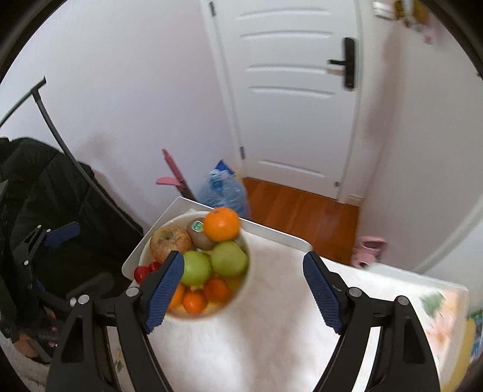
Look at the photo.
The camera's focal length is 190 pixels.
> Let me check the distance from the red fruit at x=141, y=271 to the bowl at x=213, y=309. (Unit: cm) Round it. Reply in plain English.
Measured in 3D, the distance from the red fruit at x=141, y=271 to the bowl at x=213, y=309 is 13 cm.
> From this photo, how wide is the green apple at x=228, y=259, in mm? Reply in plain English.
A gripper closing on the green apple at x=228, y=259 needs an opening of about 50 mm.
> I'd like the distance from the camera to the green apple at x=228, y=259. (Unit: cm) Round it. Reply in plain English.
The green apple at x=228, y=259 appears at a camera distance of 25 cm.
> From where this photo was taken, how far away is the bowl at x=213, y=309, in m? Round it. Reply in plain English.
The camera sees the bowl at x=213, y=309 at a depth of 0.24 m.
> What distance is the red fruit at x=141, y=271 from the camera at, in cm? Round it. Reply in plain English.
The camera sees the red fruit at x=141, y=271 at a depth of 25 cm.
